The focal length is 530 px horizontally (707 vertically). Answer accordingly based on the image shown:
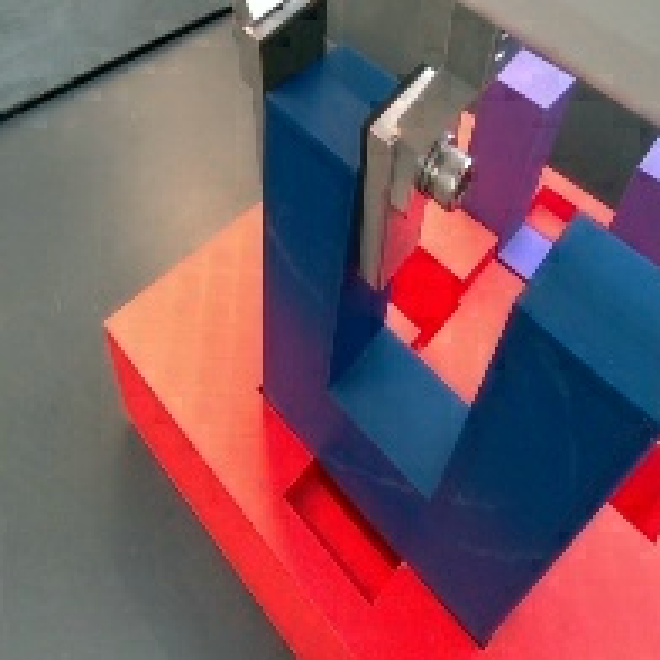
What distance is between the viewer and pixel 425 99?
11.0 cm

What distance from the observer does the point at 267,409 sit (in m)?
0.203

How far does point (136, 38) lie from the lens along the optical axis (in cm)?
41.3

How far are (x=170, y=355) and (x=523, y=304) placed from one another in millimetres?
147

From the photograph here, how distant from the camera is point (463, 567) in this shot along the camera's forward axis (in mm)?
157

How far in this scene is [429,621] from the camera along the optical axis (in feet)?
0.557

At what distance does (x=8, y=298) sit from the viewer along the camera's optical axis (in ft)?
0.926

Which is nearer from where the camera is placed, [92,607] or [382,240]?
[382,240]

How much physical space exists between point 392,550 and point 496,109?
15.6 centimetres

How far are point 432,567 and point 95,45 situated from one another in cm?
38.2

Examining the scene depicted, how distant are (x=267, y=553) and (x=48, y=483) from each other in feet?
0.390

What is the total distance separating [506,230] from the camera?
0.881 ft

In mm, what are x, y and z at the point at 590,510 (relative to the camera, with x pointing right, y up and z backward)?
(55, -29, -114)

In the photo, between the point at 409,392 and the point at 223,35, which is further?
the point at 223,35

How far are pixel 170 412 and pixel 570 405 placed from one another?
143 millimetres

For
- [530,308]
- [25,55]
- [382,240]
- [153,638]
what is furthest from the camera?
[25,55]

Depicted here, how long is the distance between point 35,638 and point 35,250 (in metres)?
0.172

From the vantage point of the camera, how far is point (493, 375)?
117 millimetres

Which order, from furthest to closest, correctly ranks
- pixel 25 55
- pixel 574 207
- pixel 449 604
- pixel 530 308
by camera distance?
pixel 25 55 > pixel 574 207 > pixel 449 604 > pixel 530 308

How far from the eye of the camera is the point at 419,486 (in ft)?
0.517

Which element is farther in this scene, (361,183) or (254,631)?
(254,631)

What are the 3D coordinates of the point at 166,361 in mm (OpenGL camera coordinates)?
(-66, -10, -208)

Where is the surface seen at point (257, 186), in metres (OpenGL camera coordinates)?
(-0.049, 0.072, -0.351)
